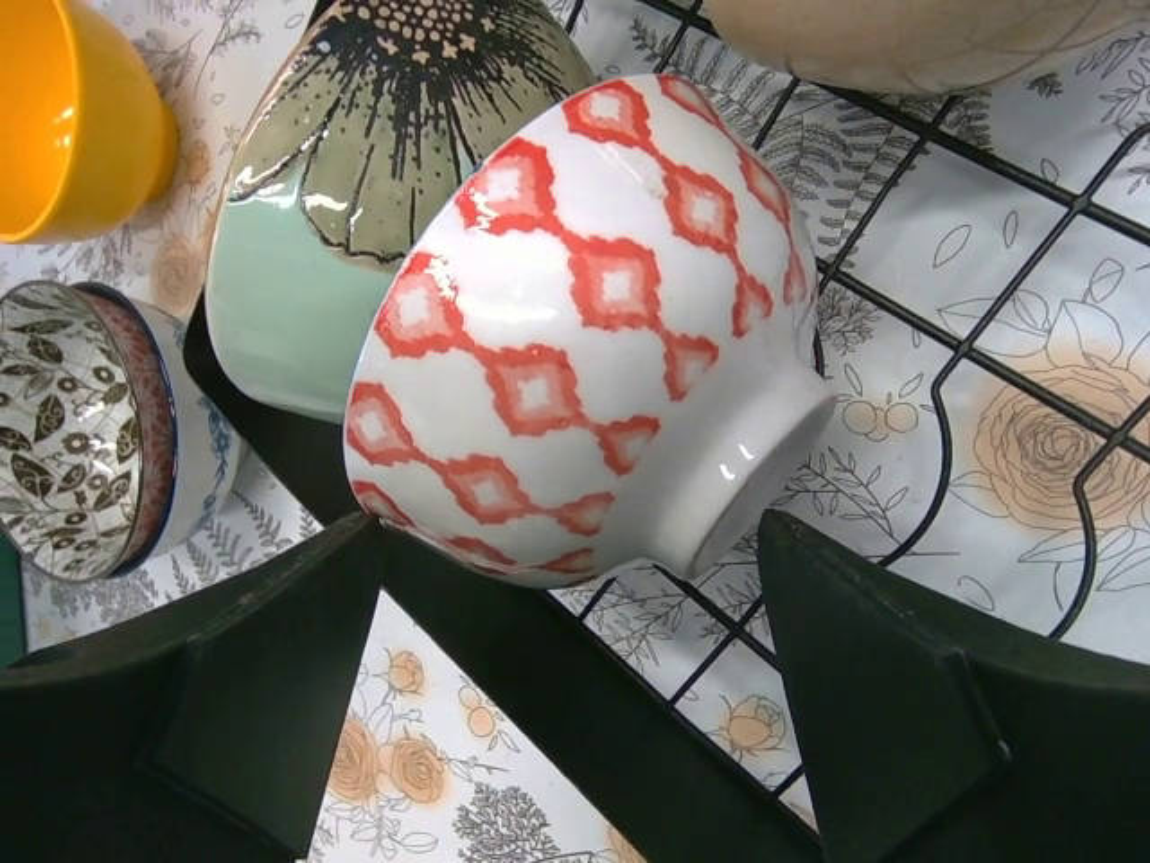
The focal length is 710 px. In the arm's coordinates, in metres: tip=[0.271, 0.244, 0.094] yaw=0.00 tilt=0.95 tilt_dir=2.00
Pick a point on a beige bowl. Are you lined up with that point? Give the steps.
Beige bowl: pixel (881, 45)
Where the gripper would land if it went straight down: (569, 530)
Offset right in the picture ≈ 0.060 m
Offset up in the picture ≈ 0.087 m
Picture right, in the arm's axes = (cos(yaw), sin(yaw)) = (cos(0.00), sin(0.00)) = (1.000, 0.000)
Picture up, in the arm's axes = (-sin(yaw), cos(yaw)) = (0.000, 1.000)
Move = offset right × picture right + offset up × picture up = 0.060 × (1.000, 0.000) + 0.087 × (0.000, 1.000) = (0.060, 0.087) m
Target = tip + move = (0.271, 0.244) + (0.060, 0.087) = (0.331, 0.331) m
Distance to move = √(0.060² + 0.087²) = 0.106 m
Lined up (within 0.02 m)? 0.106 ≥ 0.02, so no
